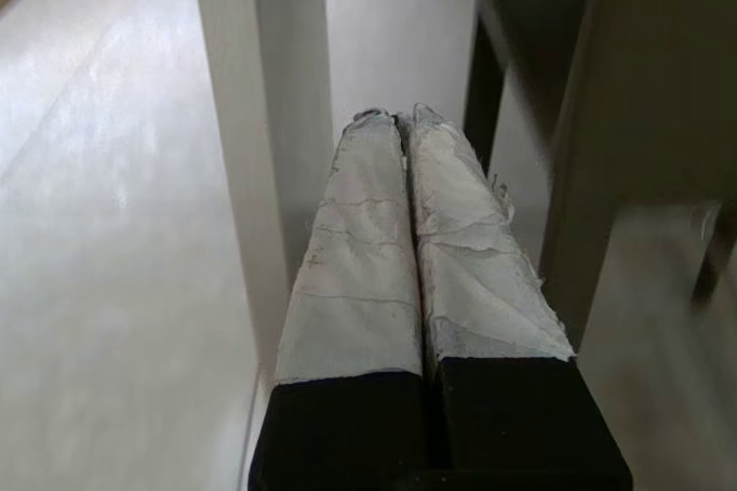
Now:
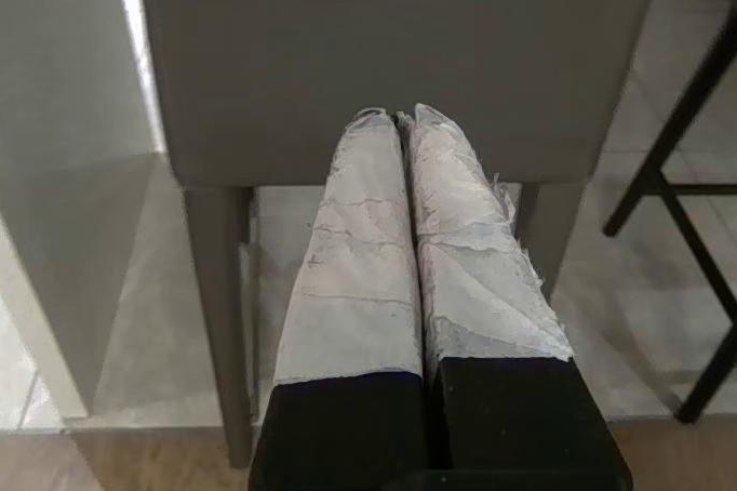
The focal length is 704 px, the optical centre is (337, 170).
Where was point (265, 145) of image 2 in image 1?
[696, 163]
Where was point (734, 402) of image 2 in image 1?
out of view
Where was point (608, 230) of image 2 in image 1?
out of view
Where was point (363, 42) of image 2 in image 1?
out of view
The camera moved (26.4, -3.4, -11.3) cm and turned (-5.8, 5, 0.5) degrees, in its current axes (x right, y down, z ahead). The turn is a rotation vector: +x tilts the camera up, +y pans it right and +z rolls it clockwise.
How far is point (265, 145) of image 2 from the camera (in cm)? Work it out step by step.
In image 1: (696, 163)
Lens distortion: small
Corrected for the turn = (696, 163) rotated by (5.8, -5, -0.5) degrees = (623, 90)
Disparity in x = 623 − 265 = 358 px
Pixels from centre = 623 − 337 = 286 px
Depth = (focal length × move right − pixels from centre × move ahead) ÷ disparity = (704 × 26.4 − 286 × (-11.3)) ÷ 358 = (18585.6 − (-3231.8)) ÷ 358 = 21817.4 ÷ 358 = 60.9 cm
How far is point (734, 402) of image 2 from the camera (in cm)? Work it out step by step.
In image 1: out of view, so can't triangulate
Estimated depth ≈ 108.0 cm
